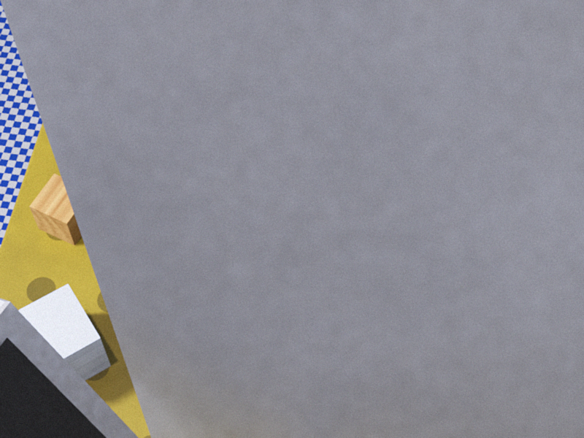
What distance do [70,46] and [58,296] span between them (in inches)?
11.25

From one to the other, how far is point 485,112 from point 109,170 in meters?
0.102

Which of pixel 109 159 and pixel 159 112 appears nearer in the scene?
pixel 159 112

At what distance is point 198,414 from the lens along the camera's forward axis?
42.1 cm

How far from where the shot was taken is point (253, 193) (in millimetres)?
264

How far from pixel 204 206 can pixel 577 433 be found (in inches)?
7.66

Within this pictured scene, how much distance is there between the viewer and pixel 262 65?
8.57 inches

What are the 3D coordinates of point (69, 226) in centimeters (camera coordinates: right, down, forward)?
(-11.9, 0.4, 52.7)

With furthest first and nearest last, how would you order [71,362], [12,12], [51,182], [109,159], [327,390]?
[51,182] > [71,362] > [327,390] > [109,159] > [12,12]

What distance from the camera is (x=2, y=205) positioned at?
1352 millimetres

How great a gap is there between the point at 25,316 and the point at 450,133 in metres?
0.310

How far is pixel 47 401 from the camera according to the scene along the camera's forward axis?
34.1 centimetres

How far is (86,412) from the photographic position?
358mm

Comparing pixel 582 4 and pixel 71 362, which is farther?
pixel 71 362

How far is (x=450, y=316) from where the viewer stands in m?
0.310

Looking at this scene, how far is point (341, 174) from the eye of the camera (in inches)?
9.86

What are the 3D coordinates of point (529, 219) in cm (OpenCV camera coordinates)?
(6.2, 0.0, 25.7)
